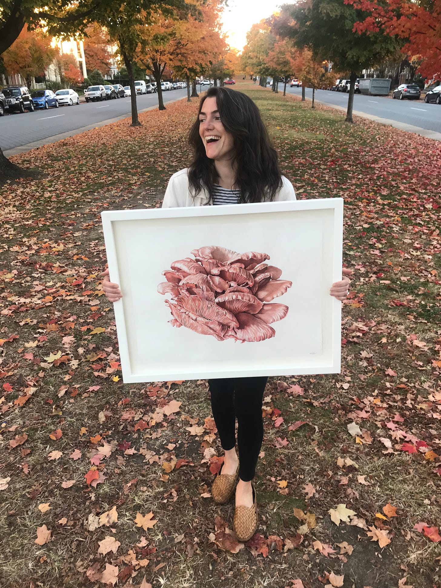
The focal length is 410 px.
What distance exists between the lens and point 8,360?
161 inches

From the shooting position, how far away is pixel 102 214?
72.9 inches

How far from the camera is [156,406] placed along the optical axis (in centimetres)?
350

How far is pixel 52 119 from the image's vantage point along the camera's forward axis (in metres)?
26.0

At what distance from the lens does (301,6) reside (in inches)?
674

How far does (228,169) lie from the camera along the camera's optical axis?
213 cm

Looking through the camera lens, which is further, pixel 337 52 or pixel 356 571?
pixel 337 52

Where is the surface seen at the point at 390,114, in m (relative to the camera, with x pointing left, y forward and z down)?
(-10.24, 25.02, -10.81)

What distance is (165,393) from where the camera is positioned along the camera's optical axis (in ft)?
11.9

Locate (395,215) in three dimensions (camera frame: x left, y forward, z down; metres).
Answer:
(-3.16, 7.50, -1.42)

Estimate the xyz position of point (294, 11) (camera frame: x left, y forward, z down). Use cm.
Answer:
(-310, 1730, -1176)

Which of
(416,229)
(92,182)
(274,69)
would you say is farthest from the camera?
(274,69)

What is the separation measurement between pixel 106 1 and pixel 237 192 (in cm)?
1298

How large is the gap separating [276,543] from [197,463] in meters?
0.78

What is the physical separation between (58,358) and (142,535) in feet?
7.01

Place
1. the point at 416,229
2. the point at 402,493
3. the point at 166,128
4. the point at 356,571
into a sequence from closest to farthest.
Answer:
the point at 356,571
the point at 402,493
the point at 416,229
the point at 166,128

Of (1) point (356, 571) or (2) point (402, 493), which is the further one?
(2) point (402, 493)

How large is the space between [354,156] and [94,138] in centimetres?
1098

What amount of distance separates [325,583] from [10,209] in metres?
8.94

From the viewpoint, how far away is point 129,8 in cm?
1224

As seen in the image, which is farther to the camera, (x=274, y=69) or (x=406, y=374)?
(x=274, y=69)

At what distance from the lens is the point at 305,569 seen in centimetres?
226

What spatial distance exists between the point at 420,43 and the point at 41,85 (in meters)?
55.7
